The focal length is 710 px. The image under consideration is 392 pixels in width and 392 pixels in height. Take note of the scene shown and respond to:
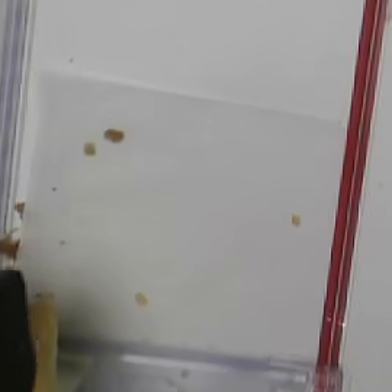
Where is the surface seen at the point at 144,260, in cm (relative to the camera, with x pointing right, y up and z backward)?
(-2.4, -3.0, -34.6)

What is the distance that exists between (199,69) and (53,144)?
0.254 feet

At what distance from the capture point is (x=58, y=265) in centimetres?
35.0

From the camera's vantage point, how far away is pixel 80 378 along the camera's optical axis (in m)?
0.334

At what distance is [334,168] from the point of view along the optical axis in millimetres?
331

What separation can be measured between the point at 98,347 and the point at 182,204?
0.080 meters

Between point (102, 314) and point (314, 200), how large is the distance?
114mm

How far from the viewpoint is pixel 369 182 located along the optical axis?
330 millimetres

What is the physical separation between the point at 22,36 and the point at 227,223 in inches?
5.06

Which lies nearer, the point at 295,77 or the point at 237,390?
the point at 295,77

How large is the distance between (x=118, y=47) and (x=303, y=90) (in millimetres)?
89

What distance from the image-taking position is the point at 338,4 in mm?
319

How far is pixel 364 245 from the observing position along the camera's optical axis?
0.335 m

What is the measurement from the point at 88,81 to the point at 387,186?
149 millimetres

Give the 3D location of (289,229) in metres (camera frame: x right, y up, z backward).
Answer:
(0.045, -0.016, -0.337)

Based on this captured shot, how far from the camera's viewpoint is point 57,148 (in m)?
0.341

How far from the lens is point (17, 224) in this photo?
0.348 meters

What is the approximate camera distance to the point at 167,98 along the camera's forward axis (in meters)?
0.333

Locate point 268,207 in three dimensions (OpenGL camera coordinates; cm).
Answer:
(3.4, -0.5, -33.7)

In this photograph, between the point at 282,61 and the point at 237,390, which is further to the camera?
the point at 237,390
